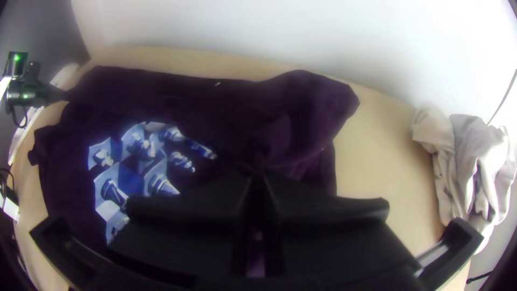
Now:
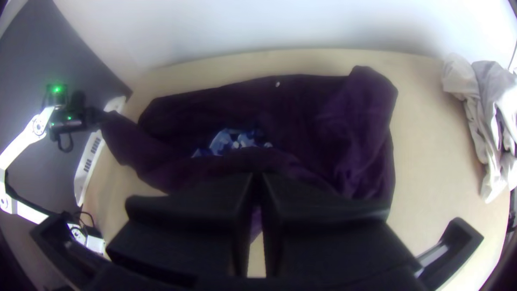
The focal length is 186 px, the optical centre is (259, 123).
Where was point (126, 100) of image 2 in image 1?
[78, 68]
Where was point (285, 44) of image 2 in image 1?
[245, 54]
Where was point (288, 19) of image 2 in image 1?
[255, 28]
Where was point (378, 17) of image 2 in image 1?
[354, 49]
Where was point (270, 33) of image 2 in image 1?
[233, 39]
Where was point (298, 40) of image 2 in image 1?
[260, 53]
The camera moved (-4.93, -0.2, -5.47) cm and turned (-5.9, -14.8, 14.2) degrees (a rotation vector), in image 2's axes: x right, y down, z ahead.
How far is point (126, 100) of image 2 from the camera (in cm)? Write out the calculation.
Match in image 1: (78, 68)
Lens distortion: too large to triangulate
Depth by eye ≈ 67.2 cm
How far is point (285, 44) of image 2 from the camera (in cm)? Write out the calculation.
Match in image 1: (245, 54)
Lens distortion: too large to triangulate
Depth by eye ≈ 55.0 cm
